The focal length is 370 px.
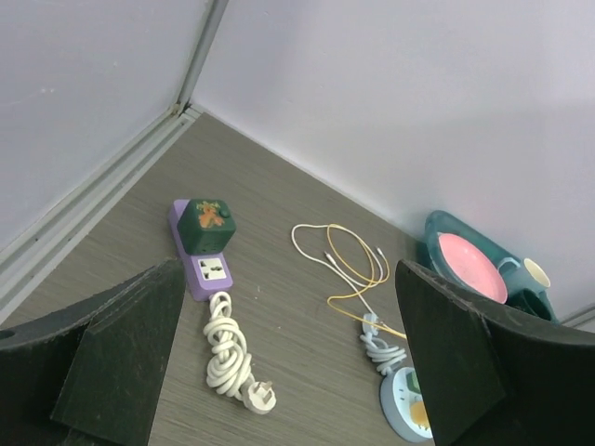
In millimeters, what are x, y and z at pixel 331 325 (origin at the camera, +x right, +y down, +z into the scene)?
(53, 162, 586)

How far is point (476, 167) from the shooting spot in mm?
814

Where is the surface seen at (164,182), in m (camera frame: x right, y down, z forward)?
(-0.220, -0.070, 0.598)

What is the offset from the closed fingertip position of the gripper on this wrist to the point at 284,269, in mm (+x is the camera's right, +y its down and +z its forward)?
(-21, 57, 461)

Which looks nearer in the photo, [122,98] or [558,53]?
[122,98]

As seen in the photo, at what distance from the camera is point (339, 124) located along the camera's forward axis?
80.0 centimetres

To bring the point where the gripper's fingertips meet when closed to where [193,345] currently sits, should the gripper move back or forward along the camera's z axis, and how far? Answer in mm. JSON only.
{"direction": "forward", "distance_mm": 302}

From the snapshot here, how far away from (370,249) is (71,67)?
59.8cm

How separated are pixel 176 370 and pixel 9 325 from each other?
17.4cm

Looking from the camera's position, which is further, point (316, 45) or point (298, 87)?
point (298, 87)

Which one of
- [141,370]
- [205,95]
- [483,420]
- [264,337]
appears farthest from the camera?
[205,95]

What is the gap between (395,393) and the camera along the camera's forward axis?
52.5 centimetres

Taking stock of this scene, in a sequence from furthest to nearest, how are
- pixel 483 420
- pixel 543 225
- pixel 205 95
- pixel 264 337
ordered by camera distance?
pixel 543 225 > pixel 205 95 > pixel 264 337 > pixel 483 420

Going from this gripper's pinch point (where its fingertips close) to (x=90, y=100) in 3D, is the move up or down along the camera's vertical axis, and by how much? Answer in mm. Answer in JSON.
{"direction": "up", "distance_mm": 174}

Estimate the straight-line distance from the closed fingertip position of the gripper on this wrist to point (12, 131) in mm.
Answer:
352

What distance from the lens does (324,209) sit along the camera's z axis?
785mm

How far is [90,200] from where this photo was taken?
0.512m

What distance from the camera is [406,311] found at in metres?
0.137

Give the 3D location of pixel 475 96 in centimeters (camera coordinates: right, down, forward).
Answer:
(35.2, -25.6, 72.0)

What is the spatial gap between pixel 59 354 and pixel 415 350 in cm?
10.7

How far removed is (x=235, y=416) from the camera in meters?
0.423

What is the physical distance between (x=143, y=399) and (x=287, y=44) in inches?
28.83

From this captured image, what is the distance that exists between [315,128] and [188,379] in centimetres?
57.9

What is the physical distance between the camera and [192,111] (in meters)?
0.794

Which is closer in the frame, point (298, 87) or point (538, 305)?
point (298, 87)

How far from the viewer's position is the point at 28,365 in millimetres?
61

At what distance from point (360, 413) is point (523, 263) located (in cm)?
60.7
